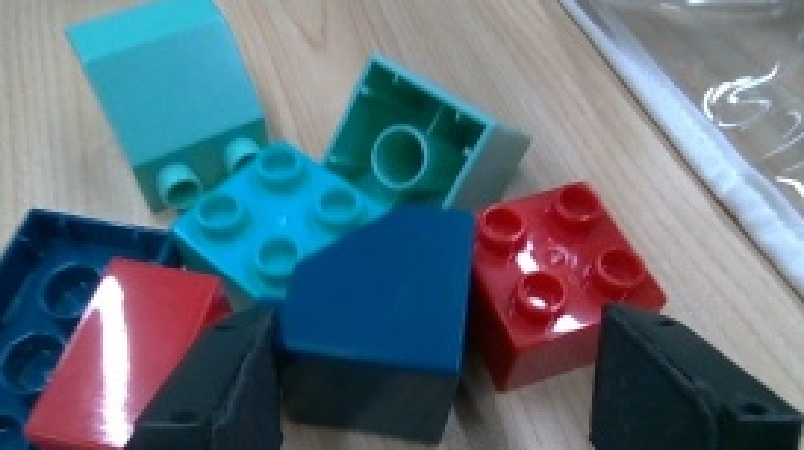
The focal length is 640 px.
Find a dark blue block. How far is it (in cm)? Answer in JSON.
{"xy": [378, 319], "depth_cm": 10.5}
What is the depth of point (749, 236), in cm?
14.9
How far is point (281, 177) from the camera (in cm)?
12.7
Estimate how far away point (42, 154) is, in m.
0.158
